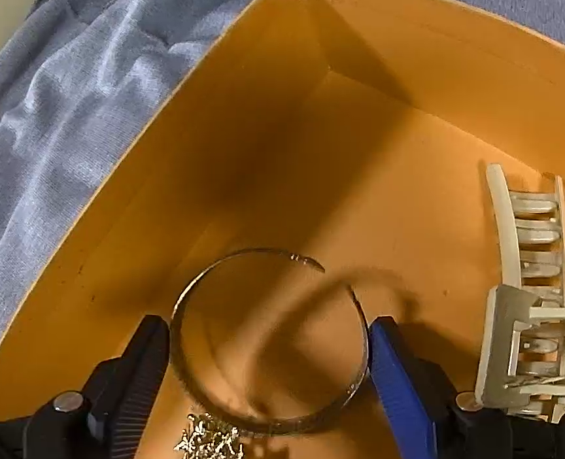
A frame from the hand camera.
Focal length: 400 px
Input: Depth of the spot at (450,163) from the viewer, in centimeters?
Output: 13.8 cm.
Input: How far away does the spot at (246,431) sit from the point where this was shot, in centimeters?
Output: 12.7 cm.
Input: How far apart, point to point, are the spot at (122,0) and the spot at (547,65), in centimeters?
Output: 26.9 cm.
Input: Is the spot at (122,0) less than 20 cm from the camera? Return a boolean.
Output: False
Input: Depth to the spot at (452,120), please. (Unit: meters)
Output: 0.142 m.
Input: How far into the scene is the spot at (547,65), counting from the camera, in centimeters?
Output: 8.7 cm.
